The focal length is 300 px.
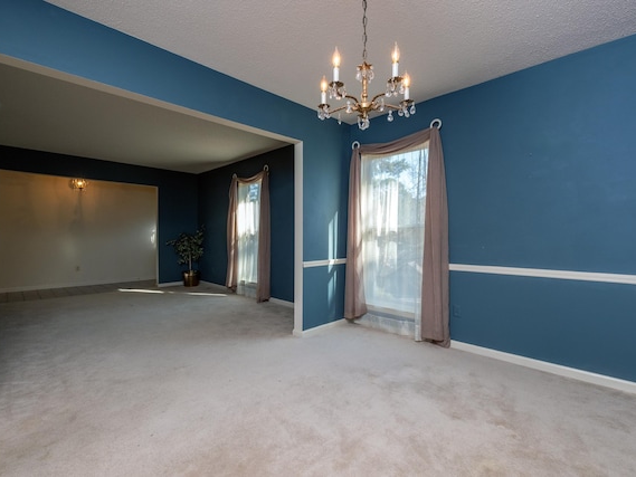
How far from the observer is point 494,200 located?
300cm

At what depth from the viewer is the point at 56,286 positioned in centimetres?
649

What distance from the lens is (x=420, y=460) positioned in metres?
1.59

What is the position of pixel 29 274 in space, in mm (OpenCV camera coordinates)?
(-6084, 754, 6179)

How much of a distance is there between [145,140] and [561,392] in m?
5.69

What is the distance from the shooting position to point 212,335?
345cm

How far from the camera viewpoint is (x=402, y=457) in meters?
1.61

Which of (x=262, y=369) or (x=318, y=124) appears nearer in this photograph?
(x=262, y=369)

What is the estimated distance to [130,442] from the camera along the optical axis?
167cm

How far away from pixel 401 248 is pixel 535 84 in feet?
6.40

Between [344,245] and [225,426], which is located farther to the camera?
[344,245]

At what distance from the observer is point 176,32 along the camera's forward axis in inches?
86.8

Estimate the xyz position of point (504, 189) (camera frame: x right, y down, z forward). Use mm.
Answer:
(1781, -471, 2940)

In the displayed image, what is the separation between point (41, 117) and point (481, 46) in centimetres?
493

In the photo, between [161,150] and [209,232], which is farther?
[209,232]

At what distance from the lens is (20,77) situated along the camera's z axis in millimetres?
2696

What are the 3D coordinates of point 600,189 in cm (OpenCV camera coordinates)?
(225, -39, 247)

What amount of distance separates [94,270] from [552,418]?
8457mm

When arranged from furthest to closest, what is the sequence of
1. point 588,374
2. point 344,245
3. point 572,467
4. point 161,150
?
1. point 161,150
2. point 344,245
3. point 588,374
4. point 572,467

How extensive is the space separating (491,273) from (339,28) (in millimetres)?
2549

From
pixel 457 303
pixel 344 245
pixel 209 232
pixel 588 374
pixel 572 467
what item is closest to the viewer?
pixel 572 467

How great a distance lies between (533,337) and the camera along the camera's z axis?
2.75m

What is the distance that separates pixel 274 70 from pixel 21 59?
175 cm
